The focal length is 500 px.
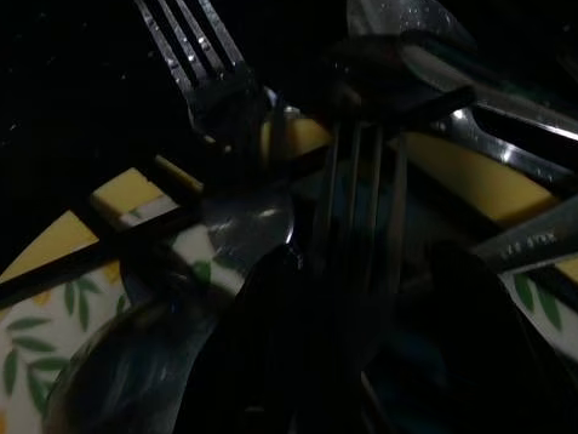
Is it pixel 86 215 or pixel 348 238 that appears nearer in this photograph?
pixel 348 238

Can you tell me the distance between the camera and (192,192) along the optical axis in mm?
151

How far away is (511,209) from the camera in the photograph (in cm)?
12.5

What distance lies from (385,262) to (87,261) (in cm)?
9.1

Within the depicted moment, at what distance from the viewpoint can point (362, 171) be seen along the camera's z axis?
12.0cm

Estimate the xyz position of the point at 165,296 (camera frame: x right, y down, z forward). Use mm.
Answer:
(-32, 21, 134)

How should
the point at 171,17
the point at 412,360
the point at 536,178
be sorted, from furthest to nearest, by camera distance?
the point at 171,17 → the point at 536,178 → the point at 412,360

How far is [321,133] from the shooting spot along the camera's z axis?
0.487 ft

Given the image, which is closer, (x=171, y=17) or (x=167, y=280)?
(x=167, y=280)

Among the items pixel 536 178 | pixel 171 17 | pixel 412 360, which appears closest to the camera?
pixel 412 360

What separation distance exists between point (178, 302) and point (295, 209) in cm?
3.8

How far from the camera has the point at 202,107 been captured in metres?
0.164

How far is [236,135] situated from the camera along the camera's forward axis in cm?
15.6

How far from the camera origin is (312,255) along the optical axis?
112 mm

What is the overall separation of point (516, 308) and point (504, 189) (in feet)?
0.170

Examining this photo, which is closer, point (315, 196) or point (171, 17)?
point (315, 196)

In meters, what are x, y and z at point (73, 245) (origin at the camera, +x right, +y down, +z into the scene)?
(-0.065, 0.008, 0.156)

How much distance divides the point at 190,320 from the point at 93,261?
0.142 ft

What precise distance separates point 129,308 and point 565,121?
130mm

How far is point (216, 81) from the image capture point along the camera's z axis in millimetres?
165

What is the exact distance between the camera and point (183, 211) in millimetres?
148

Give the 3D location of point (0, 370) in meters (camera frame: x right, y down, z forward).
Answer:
(-0.080, 0.042, 0.146)

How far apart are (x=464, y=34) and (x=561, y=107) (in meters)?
0.052
